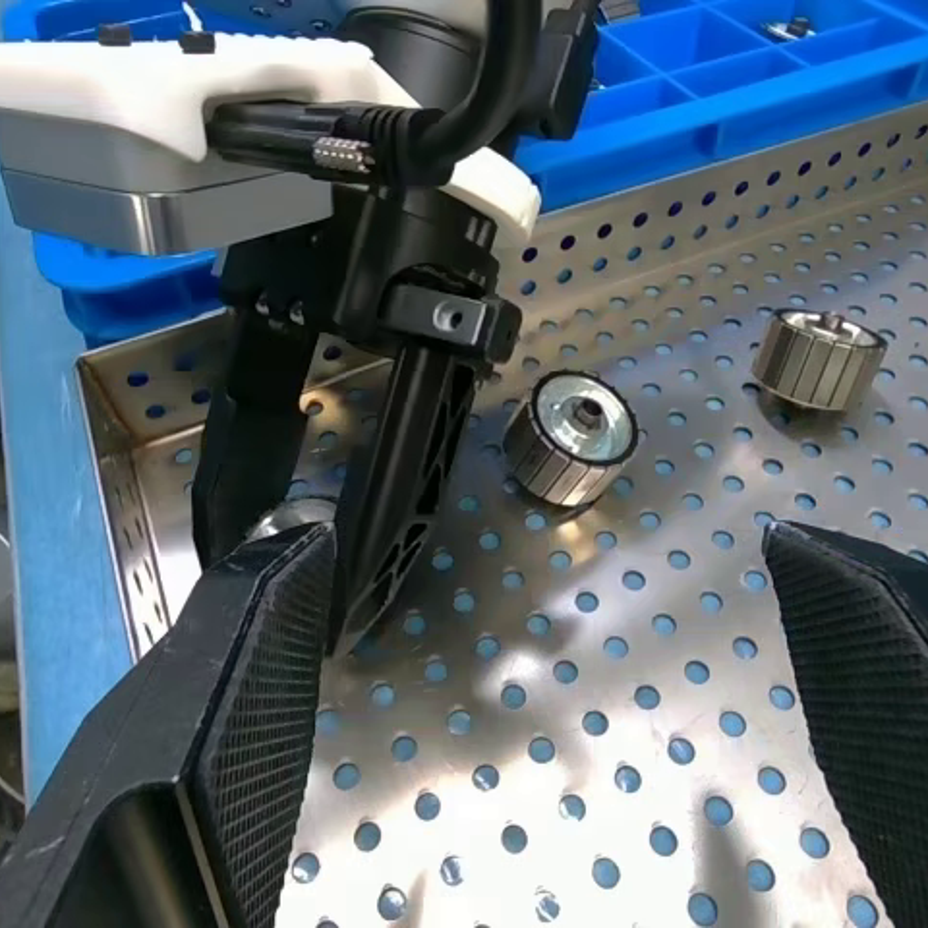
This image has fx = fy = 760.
The metal roller located at x=820, y=358 appears at a camera distance of 221mm.
To grasp the metal roller located at x=820, y=358, the gripper must open about 33mm.
